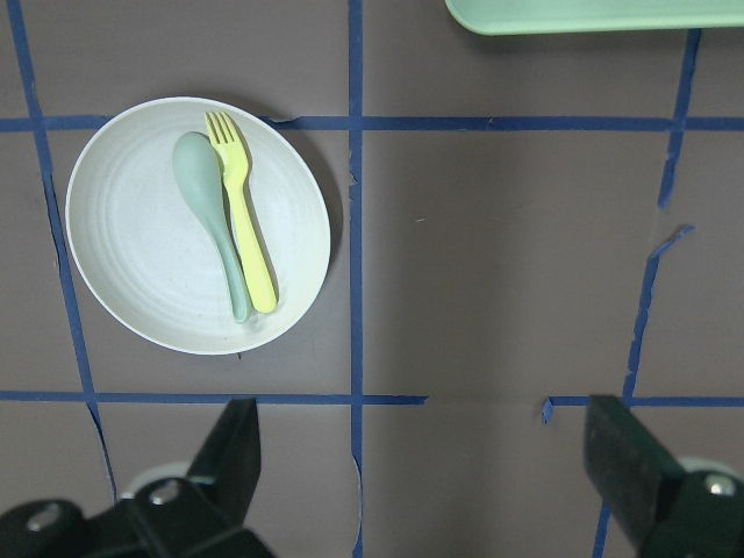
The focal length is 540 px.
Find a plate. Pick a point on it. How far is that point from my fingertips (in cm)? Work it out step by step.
Where the fingertips would meet: pixel (420, 409), depth ≈ 15.9 cm
Plate: pixel (133, 245), depth ≈ 43.5 cm
Forward = object depth - fingertip depth = 43.5 - 15.9 = 27.6 cm
Right of the fingertips ≈ -21.0 cm
Down from the fingertips ≈ -6.4 cm
Distance = sqrt(forward^2 + right^2 + down^2) = sqrt(27.6^2 + (-21.0)^2 + (-6.4)^2) = 35.3 cm
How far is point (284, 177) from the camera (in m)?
0.42
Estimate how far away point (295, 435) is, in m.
0.50
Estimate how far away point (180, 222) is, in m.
0.43
